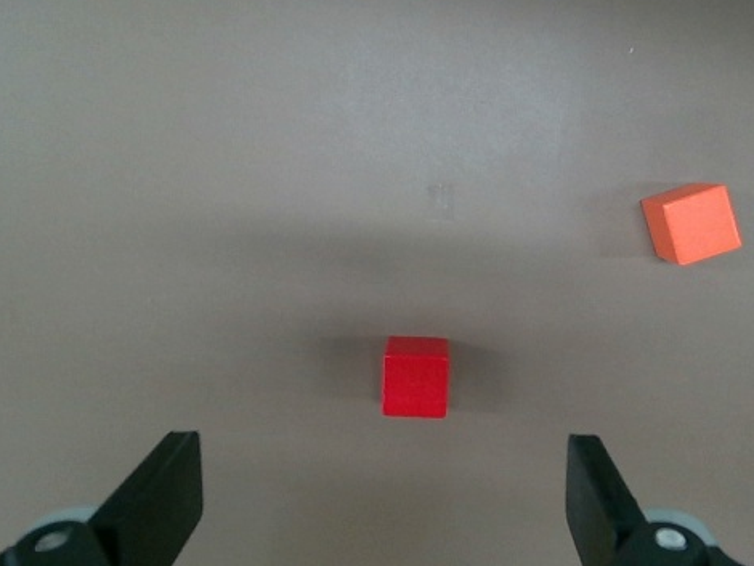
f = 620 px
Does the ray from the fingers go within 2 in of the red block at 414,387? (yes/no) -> No.
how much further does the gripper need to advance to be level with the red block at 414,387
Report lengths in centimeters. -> 29.7
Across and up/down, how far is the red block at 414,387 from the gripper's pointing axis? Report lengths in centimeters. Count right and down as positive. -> [0.2, 9.5]
